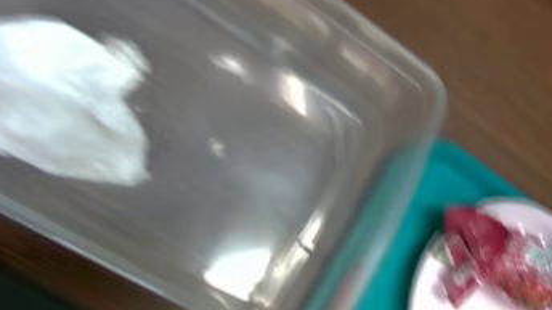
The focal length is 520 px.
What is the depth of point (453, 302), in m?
0.396
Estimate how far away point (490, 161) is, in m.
0.454
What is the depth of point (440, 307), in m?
0.397
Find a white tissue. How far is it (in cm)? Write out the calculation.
Location: (34, 82)
Opposite edges: (23, 159), (40, 17)
Size in pixels = √((40 - 23)² + (159 - 17)²) = 143 px
Physical size ≈ 8.6 cm
Depth = focal length × physical size / size in pixels = 520 × 8.6 / 143 = 31.3 cm
